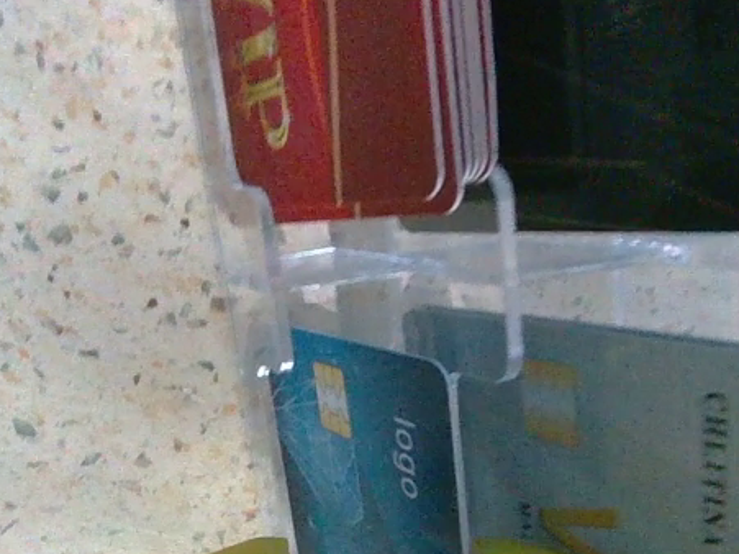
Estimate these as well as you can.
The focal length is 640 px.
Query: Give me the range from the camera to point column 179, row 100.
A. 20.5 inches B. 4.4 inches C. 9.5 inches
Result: B
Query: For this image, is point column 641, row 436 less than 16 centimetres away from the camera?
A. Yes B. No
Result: A
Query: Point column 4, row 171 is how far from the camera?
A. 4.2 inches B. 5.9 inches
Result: A
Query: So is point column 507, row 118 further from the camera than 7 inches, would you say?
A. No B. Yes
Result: A
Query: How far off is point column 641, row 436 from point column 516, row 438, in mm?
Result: 18 millimetres.
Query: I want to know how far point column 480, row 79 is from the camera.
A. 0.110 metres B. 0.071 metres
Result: B
